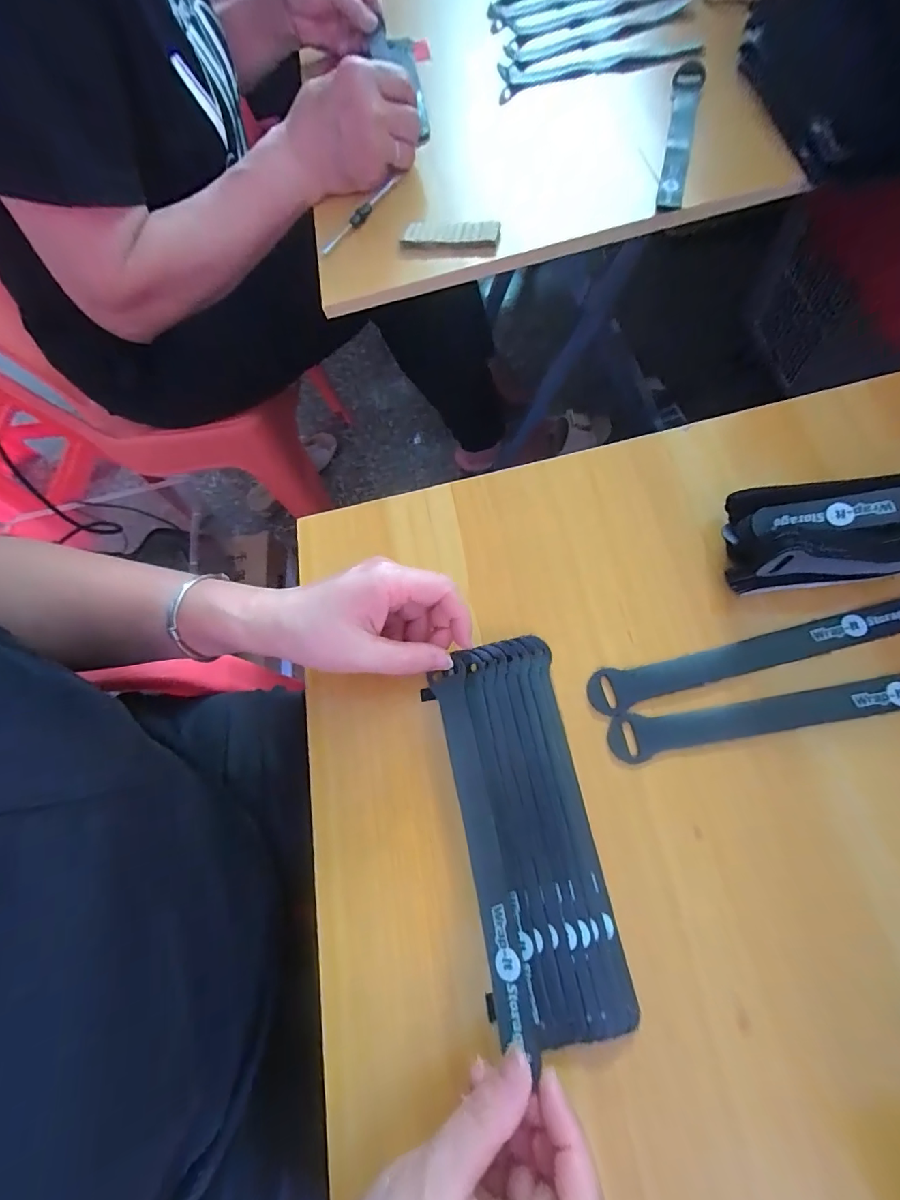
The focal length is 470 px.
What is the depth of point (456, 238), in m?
0.390
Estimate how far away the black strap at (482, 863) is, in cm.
25.3
